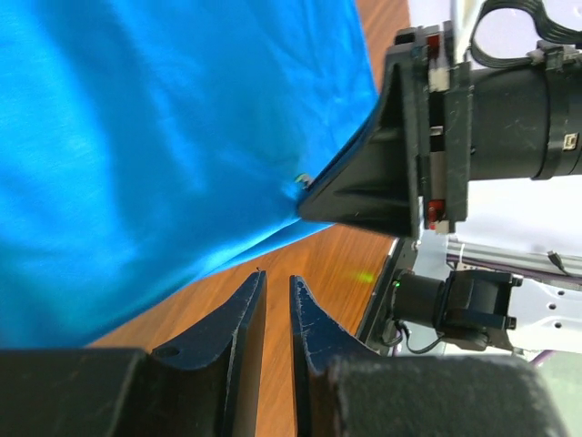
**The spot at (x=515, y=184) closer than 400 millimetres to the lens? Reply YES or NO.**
NO.

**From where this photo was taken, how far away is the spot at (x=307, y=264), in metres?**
Its depth is about 0.304 metres.

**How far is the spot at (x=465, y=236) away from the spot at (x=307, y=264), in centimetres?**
About 56.8 centimetres.

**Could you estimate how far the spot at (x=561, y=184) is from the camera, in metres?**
Somewhere near 0.566 metres.

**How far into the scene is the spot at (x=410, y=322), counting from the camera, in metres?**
I'd say 0.459 metres.

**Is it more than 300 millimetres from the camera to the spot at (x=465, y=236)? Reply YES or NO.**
YES.

